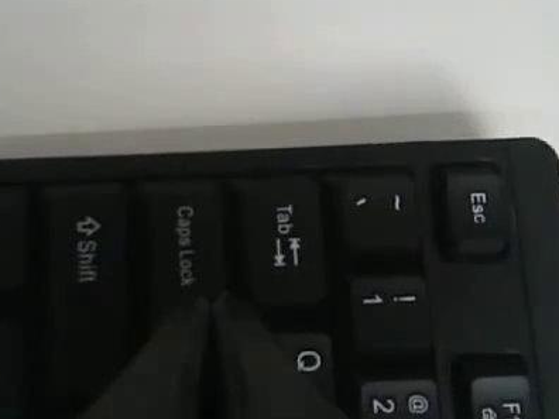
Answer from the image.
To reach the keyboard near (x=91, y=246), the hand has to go left.
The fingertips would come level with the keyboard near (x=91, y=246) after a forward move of 2 cm.
